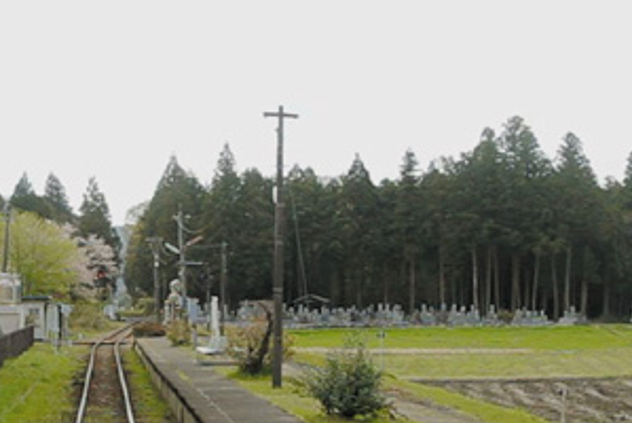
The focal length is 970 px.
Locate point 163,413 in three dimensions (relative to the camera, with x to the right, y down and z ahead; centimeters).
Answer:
(-333, 441, 2072)

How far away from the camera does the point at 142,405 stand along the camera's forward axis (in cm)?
2230

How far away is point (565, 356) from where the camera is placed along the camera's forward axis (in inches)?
2084

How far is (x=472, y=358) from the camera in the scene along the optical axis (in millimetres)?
48977

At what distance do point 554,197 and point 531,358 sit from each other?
34.5 m

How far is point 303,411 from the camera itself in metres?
16.7

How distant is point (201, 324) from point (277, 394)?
27.5 meters

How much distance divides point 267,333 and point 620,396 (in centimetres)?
1659

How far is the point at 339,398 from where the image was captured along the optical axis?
16118 mm

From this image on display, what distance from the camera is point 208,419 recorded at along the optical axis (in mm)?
13904

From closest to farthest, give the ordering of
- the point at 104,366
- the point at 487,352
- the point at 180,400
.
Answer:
the point at 180,400
the point at 104,366
the point at 487,352

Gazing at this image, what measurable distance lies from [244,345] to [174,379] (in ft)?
20.0

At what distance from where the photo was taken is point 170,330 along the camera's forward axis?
158 ft

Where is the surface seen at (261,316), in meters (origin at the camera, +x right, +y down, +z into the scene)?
(-1.80, 3.39, 31.14)

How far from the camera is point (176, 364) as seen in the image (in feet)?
97.9

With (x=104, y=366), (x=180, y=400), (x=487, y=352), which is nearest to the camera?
(x=180, y=400)

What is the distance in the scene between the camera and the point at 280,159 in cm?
2175

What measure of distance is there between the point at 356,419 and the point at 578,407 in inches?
735

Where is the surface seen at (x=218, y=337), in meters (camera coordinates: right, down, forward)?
(-3.56, 4.59, 34.96)

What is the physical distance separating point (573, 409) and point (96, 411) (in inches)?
682

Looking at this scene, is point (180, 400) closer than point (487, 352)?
Yes
